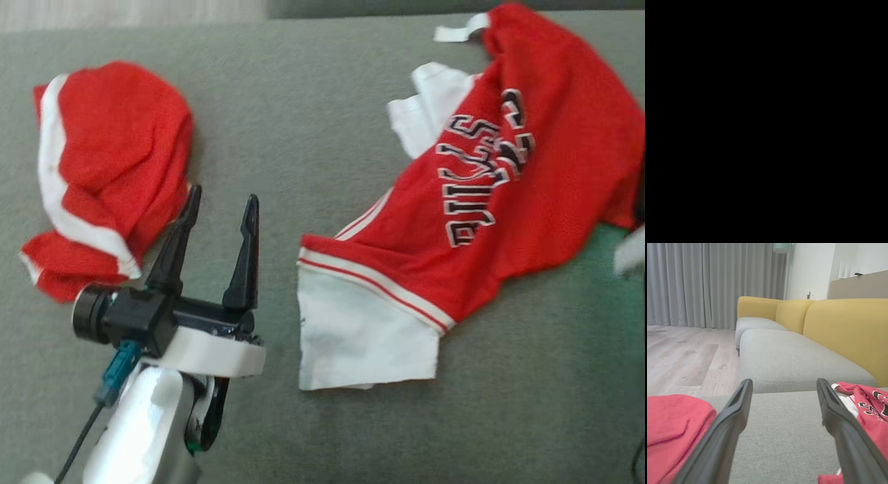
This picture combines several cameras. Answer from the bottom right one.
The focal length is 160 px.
(1) At what distance from the camera does the yellow backrest @ (x=884, y=337) appear?
Solution: 67.4 cm
(2) The spot at (x=834, y=468) and the spot at (x=865, y=272): which is further from the camera?
Solution: the spot at (x=865, y=272)
(3) quick q: the spot at (x=855, y=340) under 40 cm from the cam?
Solution: no
